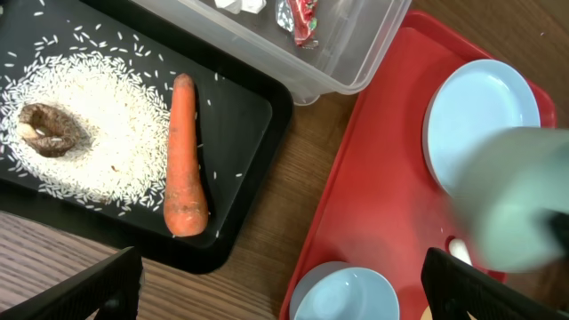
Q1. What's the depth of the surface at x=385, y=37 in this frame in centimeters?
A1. 22.0

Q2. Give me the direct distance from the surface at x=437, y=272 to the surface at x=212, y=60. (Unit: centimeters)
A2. 24.9

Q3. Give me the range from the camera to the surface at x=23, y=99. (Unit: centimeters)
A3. 24.0

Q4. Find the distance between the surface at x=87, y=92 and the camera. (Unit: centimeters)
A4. 25.2

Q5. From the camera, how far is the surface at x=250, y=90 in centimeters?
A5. 29.1

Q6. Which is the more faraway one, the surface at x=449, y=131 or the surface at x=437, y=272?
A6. surface at x=449, y=131

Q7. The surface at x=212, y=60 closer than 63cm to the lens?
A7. yep

